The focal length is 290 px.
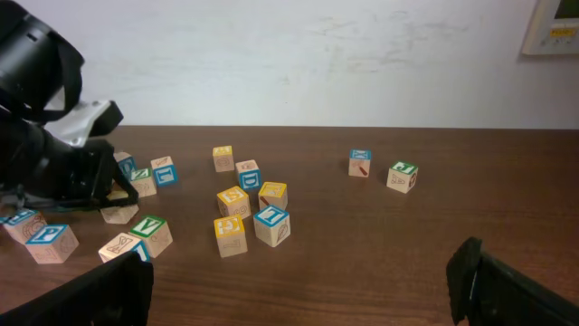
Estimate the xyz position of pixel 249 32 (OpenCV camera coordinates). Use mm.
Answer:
(-71, -243, 549)

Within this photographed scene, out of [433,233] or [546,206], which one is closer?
[433,233]

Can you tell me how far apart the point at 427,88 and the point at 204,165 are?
44.1 centimetres

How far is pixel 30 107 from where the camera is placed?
232mm

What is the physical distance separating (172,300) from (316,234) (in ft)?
0.547

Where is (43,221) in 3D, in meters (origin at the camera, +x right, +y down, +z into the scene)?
(-0.305, 0.075, 0.365)

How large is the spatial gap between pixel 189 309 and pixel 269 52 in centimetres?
45.7

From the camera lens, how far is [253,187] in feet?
1.415

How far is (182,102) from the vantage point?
0.635 metres

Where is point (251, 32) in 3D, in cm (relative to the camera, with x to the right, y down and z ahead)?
(-6.7, -24.3, 54.9)

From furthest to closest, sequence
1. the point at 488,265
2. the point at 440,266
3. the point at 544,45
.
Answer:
1. the point at 544,45
2. the point at 440,266
3. the point at 488,265

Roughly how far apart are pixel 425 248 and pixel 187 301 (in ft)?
0.832

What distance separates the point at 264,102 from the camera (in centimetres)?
61.4

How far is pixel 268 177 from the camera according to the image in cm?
45.9

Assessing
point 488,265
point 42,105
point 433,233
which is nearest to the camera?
point 488,265

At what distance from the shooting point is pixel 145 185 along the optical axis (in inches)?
16.61

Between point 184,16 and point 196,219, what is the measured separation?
0.393 m

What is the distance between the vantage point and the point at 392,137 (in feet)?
1.863

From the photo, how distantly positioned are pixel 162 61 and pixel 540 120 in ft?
2.497

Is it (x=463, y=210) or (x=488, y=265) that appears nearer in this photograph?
(x=488, y=265)

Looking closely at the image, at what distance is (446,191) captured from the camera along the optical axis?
1.344 ft

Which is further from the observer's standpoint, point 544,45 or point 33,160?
point 544,45

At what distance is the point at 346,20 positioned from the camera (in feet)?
1.709
